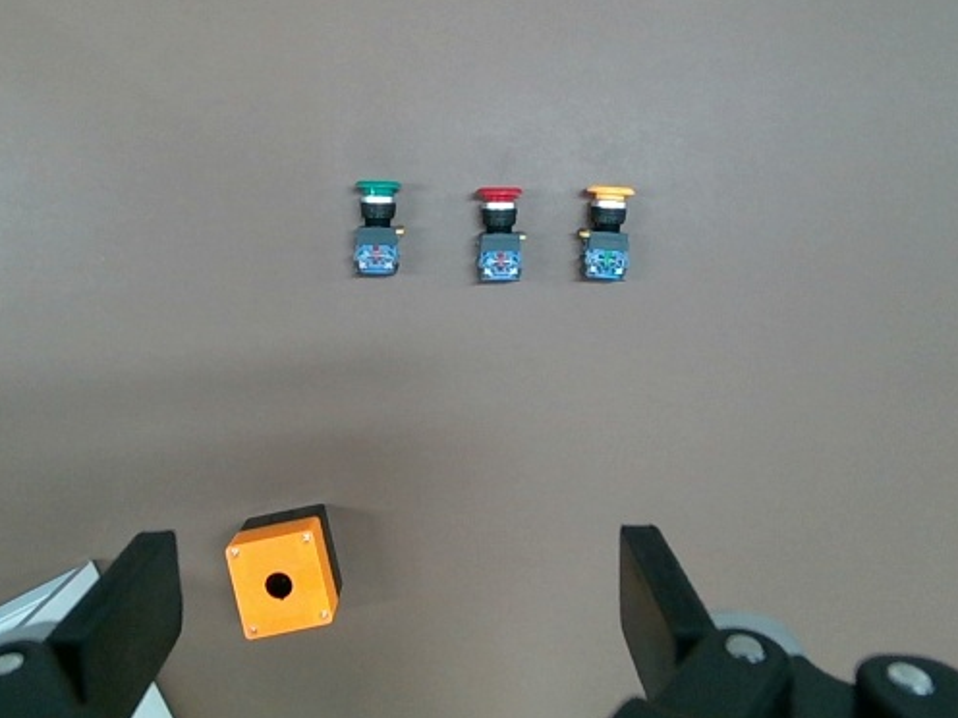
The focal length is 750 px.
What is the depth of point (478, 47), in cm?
63.3
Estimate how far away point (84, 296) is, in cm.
64.2
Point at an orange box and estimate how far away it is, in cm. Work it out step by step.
Pixel: (282, 556)
Opposite edges: (233, 583), (335, 562)
Size in pixels = sqrt((335 - 233)**2 + (583 - 562)**2) = 104 px
True size ~ 8.1 cm
Depth = focal length * true size / size in pixels = 750 * 8.1 / 104 = 58.4 cm
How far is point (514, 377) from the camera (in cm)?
64.5
